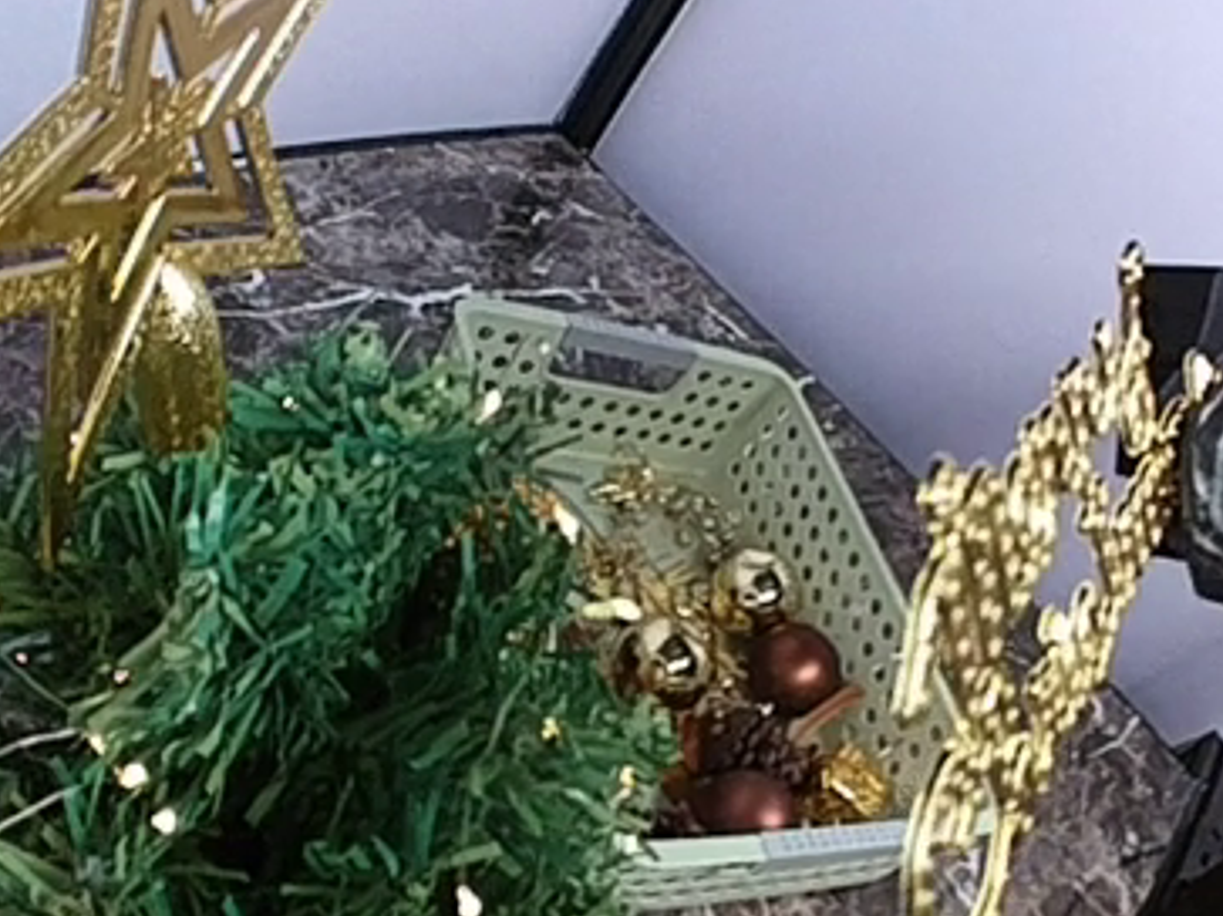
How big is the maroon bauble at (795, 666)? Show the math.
True span ≈ 4.6 cm
Endpoints: (795, 621), (795, 715)
Span in the image = 715 - 621 = 94 px
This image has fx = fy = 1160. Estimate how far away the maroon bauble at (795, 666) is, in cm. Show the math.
Depth = focal length · true span / span in the image = 1160 · 4.6 / 94 = 56.8 cm
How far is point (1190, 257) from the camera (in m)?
0.738
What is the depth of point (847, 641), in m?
0.587
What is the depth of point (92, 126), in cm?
9.0
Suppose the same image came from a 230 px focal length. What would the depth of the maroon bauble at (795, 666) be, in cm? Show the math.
Depth = focal length · true span / span in the image = 230 · 4.6 / 94 = 11.3 cm
